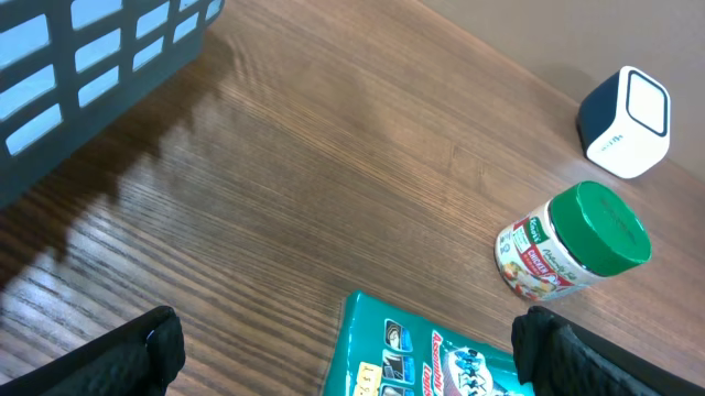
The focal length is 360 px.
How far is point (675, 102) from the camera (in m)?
0.545
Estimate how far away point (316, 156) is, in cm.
27.5
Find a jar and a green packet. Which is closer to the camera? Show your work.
Jar: at (578, 241), depth ≈ 23.3 cm
Green packet: at (398, 350), depth ≈ 19.6 cm
Depths: 19.6 < 23.3
Closer: green packet
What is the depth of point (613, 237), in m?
0.231
